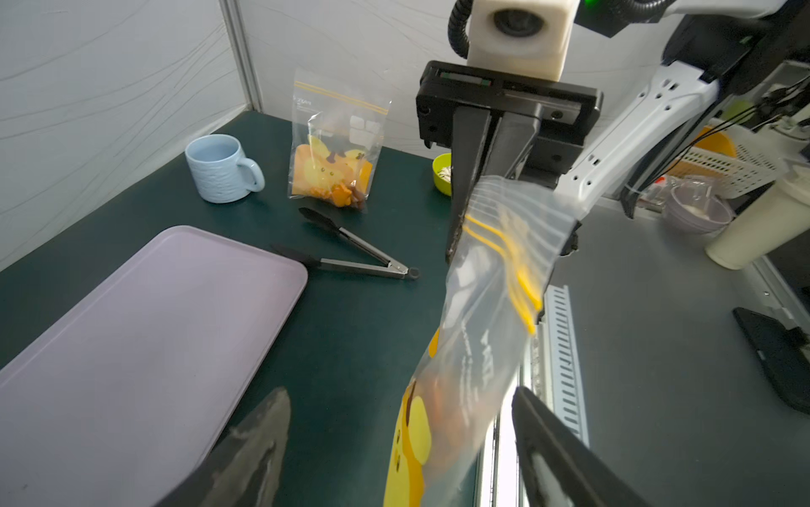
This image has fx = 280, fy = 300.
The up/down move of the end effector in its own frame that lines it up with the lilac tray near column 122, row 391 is 0.21 metres down.
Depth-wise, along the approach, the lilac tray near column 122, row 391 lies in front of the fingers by 0.16 metres.
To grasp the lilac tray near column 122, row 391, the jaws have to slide left.
